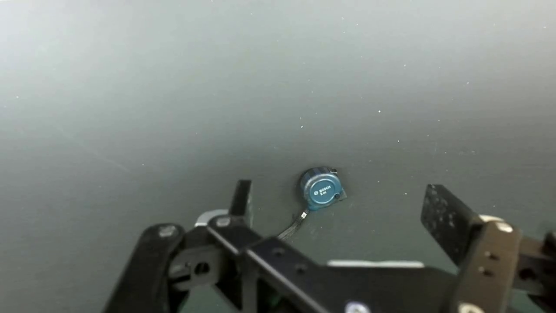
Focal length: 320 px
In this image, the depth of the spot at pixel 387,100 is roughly 483 millimetres.
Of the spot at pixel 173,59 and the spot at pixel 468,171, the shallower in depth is the spot at pixel 173,59.
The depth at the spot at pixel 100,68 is 417 millimetres.
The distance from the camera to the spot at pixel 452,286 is 78 millimetres.
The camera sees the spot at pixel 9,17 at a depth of 386 millimetres.
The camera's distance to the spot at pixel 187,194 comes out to 487 millimetres.
